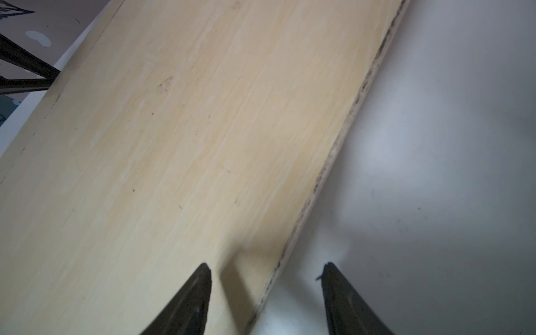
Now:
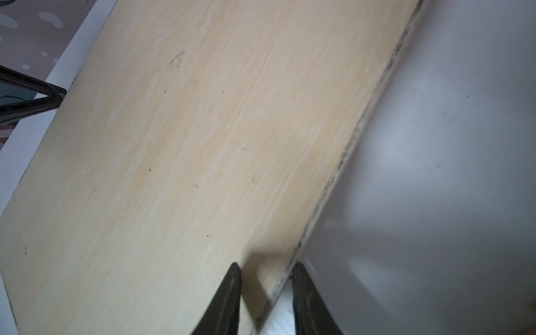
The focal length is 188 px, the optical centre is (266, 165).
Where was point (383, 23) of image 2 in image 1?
[333, 145]
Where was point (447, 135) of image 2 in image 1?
[389, 248]
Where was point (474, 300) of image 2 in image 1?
out of view
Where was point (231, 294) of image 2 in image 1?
on the gripper
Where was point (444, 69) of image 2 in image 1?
[391, 180]
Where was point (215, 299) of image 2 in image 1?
on the gripper
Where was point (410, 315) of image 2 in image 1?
out of view
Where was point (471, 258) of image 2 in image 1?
out of view
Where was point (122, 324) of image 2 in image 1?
out of view
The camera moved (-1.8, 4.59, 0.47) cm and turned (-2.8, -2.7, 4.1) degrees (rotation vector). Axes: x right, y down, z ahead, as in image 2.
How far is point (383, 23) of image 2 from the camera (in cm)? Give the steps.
Match in image 1: (333, 145)
Lens distortion: small, but non-square pixels can throw off triangulation
Estimated depth ≈ 8.9 cm
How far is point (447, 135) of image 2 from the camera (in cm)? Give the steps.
Match in image 1: (389, 248)
Lens distortion: small, but non-square pixels can throw off triangulation
Estimated depth ≈ 9.5 cm
